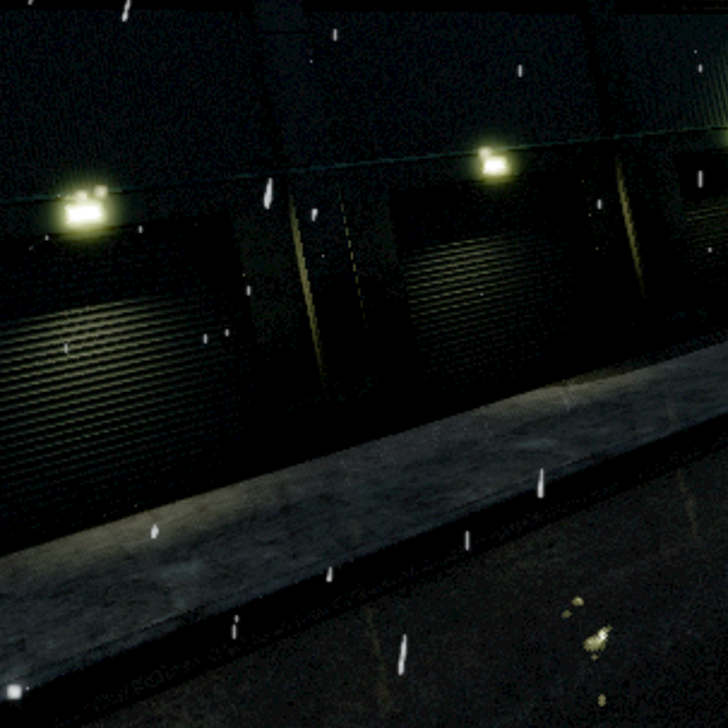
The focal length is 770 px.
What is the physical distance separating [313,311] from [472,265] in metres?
3.87

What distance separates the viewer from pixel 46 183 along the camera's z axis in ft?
38.5

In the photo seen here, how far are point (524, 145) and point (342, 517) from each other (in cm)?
940

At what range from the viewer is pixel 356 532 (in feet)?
28.9

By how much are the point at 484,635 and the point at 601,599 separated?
101cm

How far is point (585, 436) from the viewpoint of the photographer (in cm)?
1078

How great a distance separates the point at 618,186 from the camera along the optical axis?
16.8m

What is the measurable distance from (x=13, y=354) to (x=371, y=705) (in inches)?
335

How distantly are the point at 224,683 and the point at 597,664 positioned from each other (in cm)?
293

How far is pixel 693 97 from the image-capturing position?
1802 cm

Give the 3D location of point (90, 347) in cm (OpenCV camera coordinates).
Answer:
(-424, -37, 1238)

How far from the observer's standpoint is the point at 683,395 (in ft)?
39.2

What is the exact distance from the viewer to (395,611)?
23.6 ft

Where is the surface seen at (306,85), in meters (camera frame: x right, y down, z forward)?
(-1.02, -5.07, 13.33)

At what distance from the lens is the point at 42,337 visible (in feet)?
39.6

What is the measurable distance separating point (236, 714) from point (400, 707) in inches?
49.7

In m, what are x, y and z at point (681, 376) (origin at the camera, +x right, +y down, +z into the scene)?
(5.68, 0.14, 13.53)

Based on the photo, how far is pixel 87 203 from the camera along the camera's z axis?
11919 mm
